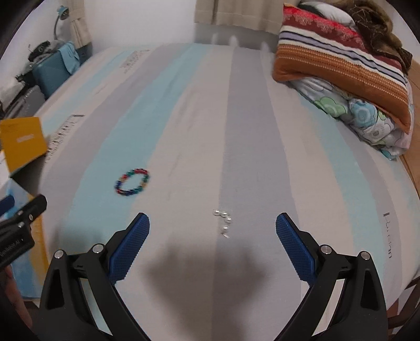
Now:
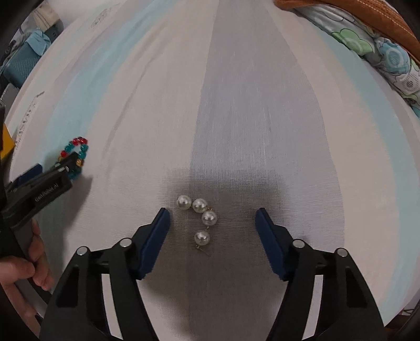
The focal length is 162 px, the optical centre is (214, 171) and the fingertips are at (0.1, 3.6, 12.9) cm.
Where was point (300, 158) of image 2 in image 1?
[274, 195]
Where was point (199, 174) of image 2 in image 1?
[224, 199]
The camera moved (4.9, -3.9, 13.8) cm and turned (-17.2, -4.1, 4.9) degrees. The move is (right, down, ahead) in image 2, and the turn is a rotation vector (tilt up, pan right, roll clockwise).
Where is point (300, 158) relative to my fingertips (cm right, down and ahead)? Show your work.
Same point in image 1: (274, 195)
Lens distortion: too large to triangulate
Depth by eye: about 14.0 cm
Right of the camera: about 8.3 cm
Down from the camera: about -1.2 cm
From the fingertips = (right, down, depth) - fingertips = (8.3, -1.2, 14.0) - (0.1, 3.6, 12.9) = (8.2, -4.8, 1.1) cm
If I closed now, would that point be between the fingertips? no
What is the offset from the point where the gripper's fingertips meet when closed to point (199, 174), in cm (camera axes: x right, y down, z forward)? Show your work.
Same point in image 1: (224, 199)
Lens distortion: small
Corrected for the turn = (224, 199) rotated by (17.2, 4.1, -4.9) degrees = (236, 149)
Disparity in x = 236 - 199 = 37 px
Pixels from centre = 236 - 214 = 22 px
Depth = (focal length * move right - pixels from centre * move ahead) / disparity = (162 * 4.9 - 22 * 13.8) / 37 = (793.8 - 303.6) / 37 = 490.2 / 37 = 13.2 cm
Right of the camera = (x - centre x) * depth / focal length = (199 - 214) * 13.2 / 162 = -1.2 cm
Down from the camera = (y - centre y) * depth / focal length = (174 - 171) * 13.2 / 162 = 0.2 cm
From the fingertips = (right, down, depth) - fingertips = (-1.2, 0.2, 13.2) - (0.1, 3.6, 12.9) = (-1.3, -3.4, 0.3) cm
If I closed now, would that point be between the fingertips? no
